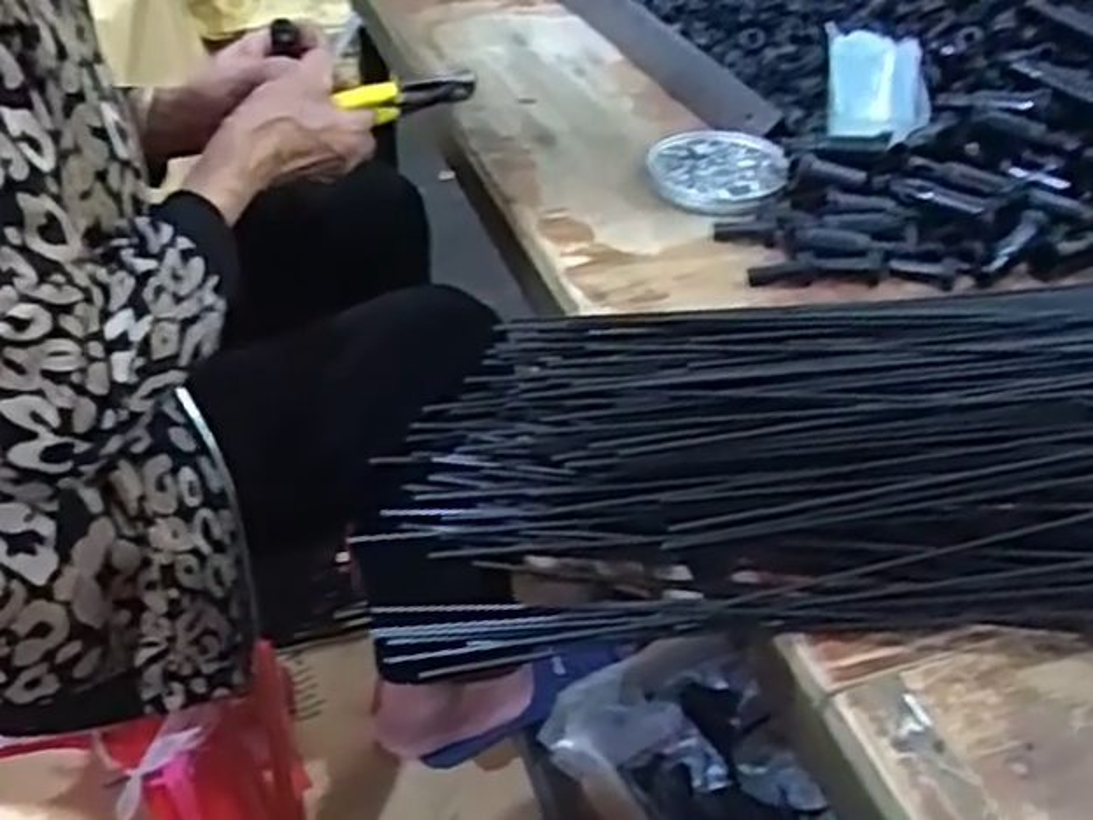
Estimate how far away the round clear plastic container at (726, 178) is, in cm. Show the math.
Opposite edges: (646, 167), (789, 167)
Actual size: about 9.3 cm
Apparent size = 789 - 646 = 143 px
Focal length: about 1110 px
Distance from the camera = focal length * actual size / apparent size = 1110 * 9.3 / 143 = 72.2 cm
